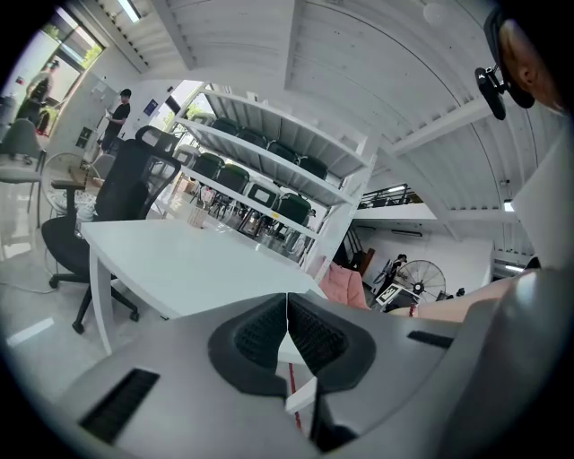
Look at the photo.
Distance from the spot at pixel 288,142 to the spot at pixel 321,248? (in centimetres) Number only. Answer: 140.2
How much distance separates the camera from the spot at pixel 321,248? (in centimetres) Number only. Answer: 168.1
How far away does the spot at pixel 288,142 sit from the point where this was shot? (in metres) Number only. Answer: 1.521
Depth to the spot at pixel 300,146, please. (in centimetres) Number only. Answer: 151.3
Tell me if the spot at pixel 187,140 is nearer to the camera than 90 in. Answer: No
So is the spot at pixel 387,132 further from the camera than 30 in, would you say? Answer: Yes
